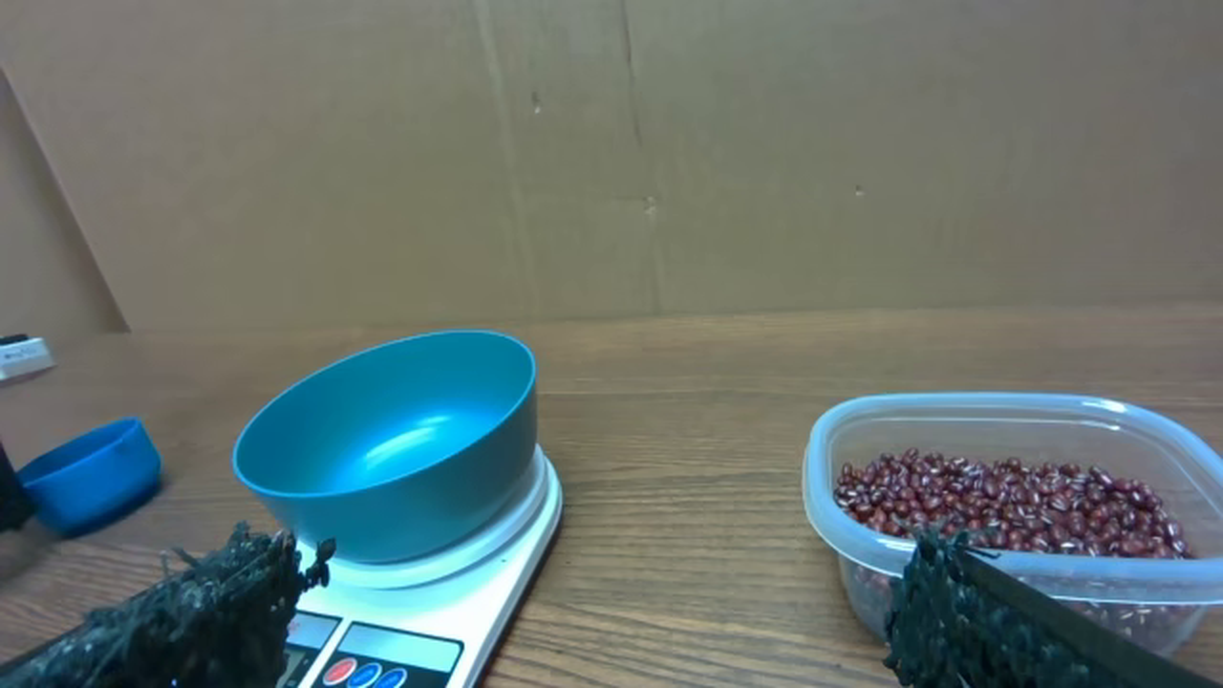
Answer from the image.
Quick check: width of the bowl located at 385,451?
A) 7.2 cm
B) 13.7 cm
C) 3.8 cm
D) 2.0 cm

B) 13.7 cm

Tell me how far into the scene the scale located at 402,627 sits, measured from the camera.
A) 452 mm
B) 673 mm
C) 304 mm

C) 304 mm

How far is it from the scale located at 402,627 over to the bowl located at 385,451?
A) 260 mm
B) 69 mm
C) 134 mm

C) 134 mm

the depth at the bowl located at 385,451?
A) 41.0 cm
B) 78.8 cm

A) 41.0 cm

